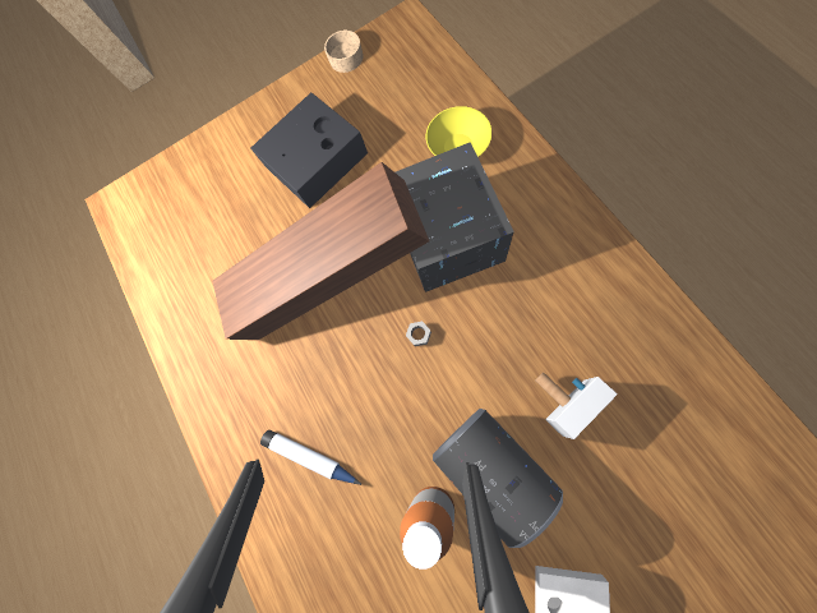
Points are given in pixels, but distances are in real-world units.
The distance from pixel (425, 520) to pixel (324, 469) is 150 mm.
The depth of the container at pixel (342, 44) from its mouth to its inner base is 18 mm.
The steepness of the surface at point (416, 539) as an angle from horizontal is 0 deg.
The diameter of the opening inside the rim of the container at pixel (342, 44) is 48 mm.
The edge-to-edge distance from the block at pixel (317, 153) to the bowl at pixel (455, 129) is 82 mm.
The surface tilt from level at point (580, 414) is 0 deg.
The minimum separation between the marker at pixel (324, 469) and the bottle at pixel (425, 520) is 58 mm.
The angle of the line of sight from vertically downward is 16 deg.
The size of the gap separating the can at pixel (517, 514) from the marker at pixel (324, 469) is 88 mm.
